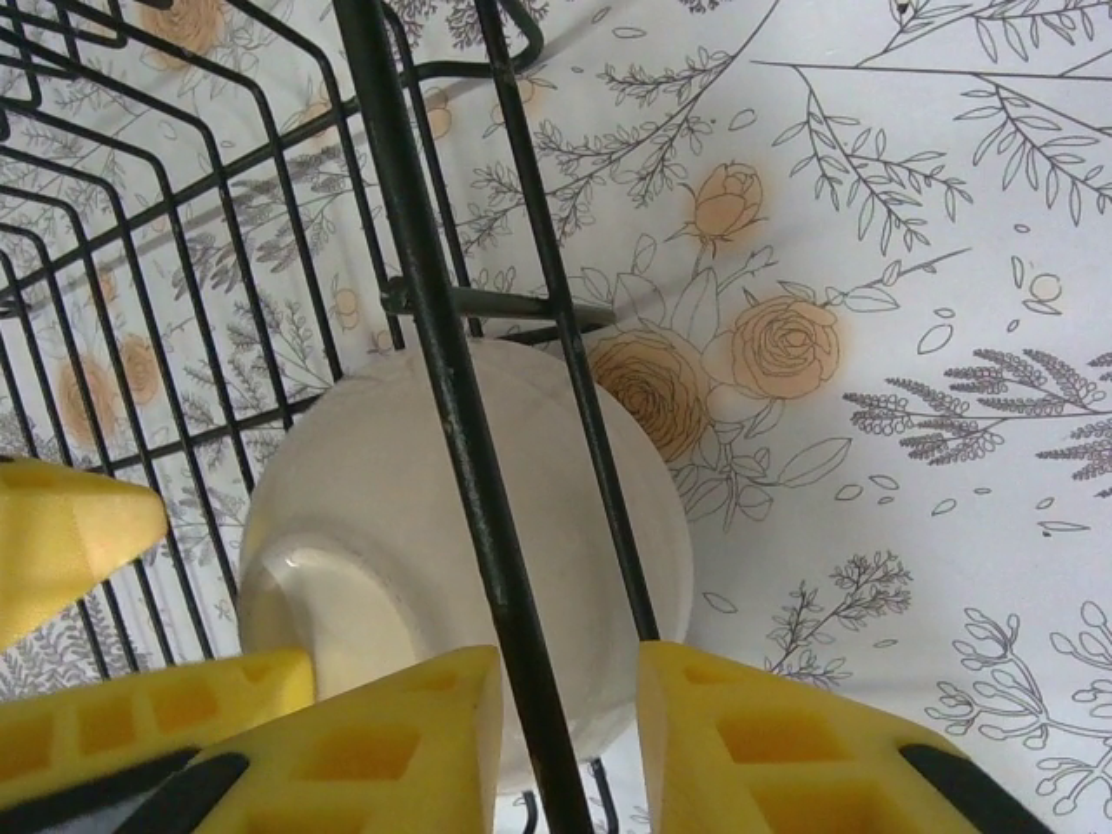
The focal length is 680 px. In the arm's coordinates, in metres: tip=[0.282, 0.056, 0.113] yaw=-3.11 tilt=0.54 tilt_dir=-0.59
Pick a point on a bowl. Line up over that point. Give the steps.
Bowl: pixel (348, 496)
Spot straight below the gripper: (569, 675)
Error right in the image: about -0.057 m
Error up in the image: about 0.016 m
Image right, in the arm's axes = (cos(yaw), sin(yaw)) = (cos(-3.11), sin(-3.11)) = (-1.000, -0.032)
Image up, in the arm's axes = (-sin(yaw), cos(yaw)) = (0.032, -1.000)
Move = error right * image right + error up * image up = -0.057 * (-1.000, -0.032) + 0.016 * (0.032, -1.000) = (0.058, -0.014) m
Goal = tip + move = (0.282, 0.056) + (0.058, -0.014) = (0.340, 0.042) m
Distance to move = sqrt(0.058^2 + (-0.014)^2) = 0.060 m
Lined up already (within 0.02 m)? 0.060 >= 0.02, so no
